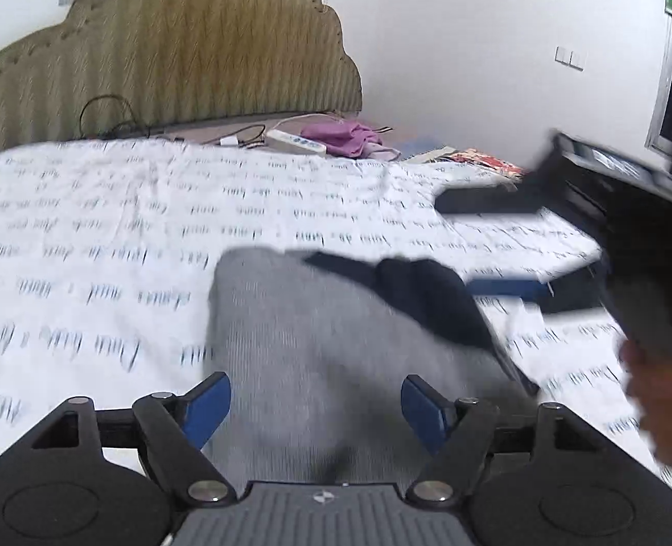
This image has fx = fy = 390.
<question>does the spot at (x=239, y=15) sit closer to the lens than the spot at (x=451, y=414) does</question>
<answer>No</answer>
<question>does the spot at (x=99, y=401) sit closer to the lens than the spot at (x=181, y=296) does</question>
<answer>Yes</answer>
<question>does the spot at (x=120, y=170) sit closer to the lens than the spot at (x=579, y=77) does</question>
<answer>Yes</answer>
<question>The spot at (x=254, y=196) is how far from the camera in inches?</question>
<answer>19.9 inches</answer>
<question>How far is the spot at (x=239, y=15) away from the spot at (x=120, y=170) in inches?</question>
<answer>36.3 inches</answer>
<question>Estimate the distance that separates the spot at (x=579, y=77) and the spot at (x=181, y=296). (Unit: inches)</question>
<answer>87.0 inches</answer>
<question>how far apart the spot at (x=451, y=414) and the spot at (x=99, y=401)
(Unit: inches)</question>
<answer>7.7 inches</answer>
